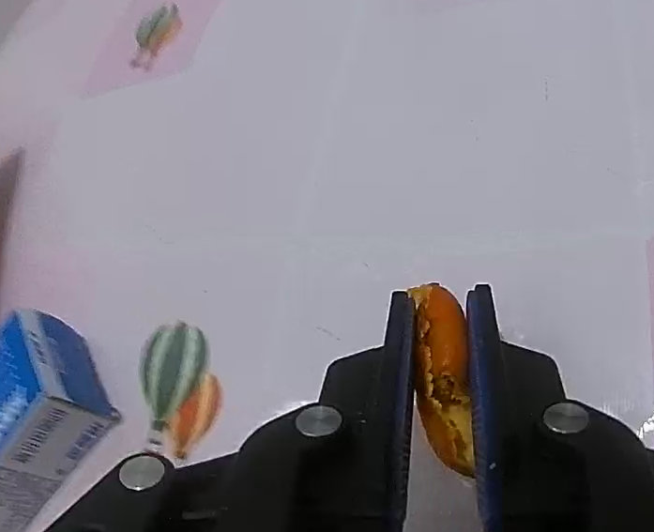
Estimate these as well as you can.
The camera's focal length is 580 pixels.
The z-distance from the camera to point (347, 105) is 0.204m.
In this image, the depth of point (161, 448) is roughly 0.175m.
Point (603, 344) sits 0.127m from the camera.
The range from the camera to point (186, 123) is 0.244m.
